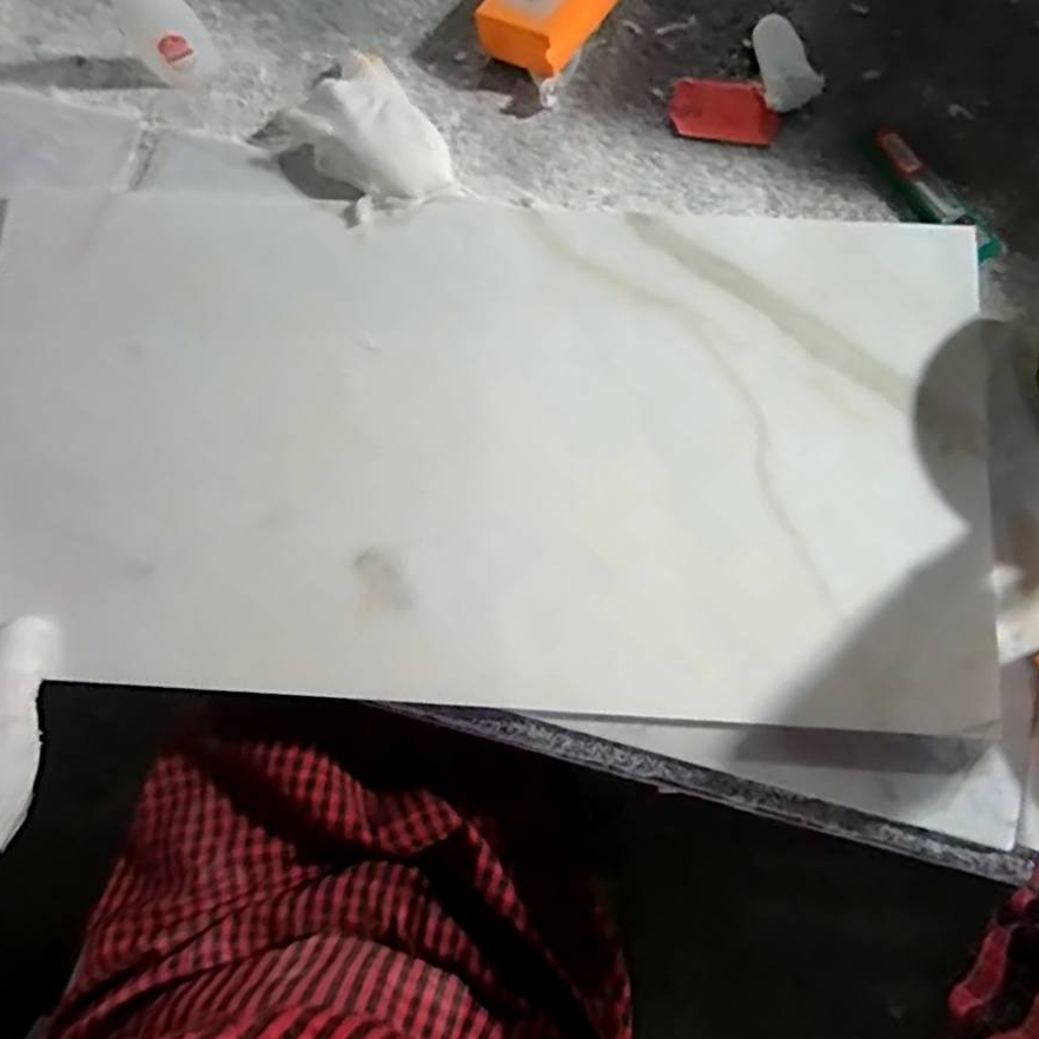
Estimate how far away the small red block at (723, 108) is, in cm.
48.0
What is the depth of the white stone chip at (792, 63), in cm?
48.1
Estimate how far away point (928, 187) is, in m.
0.45
